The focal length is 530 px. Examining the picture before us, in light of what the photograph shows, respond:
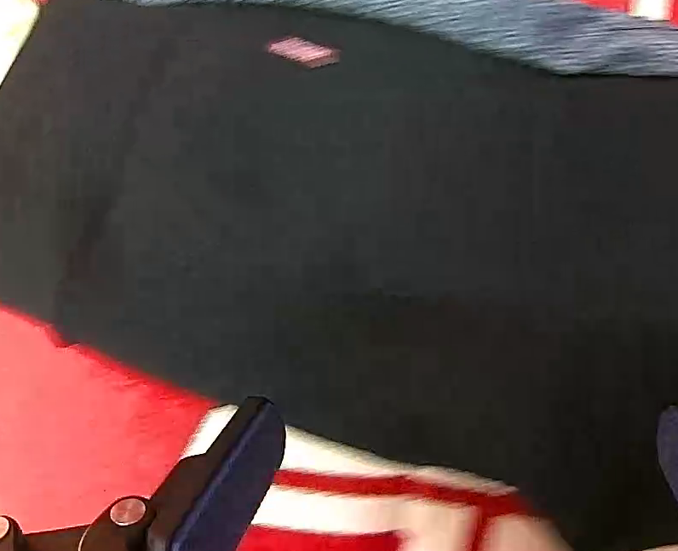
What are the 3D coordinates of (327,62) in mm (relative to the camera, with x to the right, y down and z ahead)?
(-8, -85, 202)

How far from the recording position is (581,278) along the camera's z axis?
15.9 centimetres

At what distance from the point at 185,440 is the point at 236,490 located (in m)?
0.112

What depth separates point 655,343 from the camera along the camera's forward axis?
15.0cm

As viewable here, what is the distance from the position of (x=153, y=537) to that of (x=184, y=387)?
122 millimetres

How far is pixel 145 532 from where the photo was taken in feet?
0.239

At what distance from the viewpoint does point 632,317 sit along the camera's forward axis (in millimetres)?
153

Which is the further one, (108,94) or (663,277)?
(108,94)

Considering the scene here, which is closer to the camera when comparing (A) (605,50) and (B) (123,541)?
(B) (123,541)

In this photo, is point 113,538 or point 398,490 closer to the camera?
point 113,538

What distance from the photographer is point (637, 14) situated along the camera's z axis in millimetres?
211

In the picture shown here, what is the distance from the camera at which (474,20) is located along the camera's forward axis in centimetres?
18.7

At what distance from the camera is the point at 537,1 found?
192 mm

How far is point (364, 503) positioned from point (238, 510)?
3.86 inches

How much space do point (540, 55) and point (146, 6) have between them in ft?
0.631

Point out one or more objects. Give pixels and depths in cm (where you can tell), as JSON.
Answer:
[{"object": "black pants", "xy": [429, 224]}, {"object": "small label", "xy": [303, 52], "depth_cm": 20.6}]

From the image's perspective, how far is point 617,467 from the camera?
5.96 inches

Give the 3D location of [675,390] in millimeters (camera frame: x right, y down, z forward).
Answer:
(110, 40, 146)
